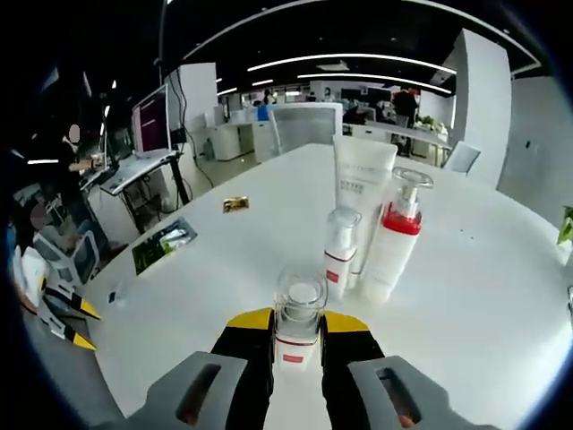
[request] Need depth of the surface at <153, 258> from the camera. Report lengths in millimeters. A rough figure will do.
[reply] 282
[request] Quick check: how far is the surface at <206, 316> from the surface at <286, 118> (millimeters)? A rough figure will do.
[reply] 1068
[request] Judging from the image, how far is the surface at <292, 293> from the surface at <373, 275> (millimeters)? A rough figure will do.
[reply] 126
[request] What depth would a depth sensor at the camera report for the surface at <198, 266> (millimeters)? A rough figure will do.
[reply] 278
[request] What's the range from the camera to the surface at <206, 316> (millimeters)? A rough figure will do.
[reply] 205
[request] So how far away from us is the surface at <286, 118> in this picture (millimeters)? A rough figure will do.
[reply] 978
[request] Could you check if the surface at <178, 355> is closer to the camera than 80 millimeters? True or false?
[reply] false
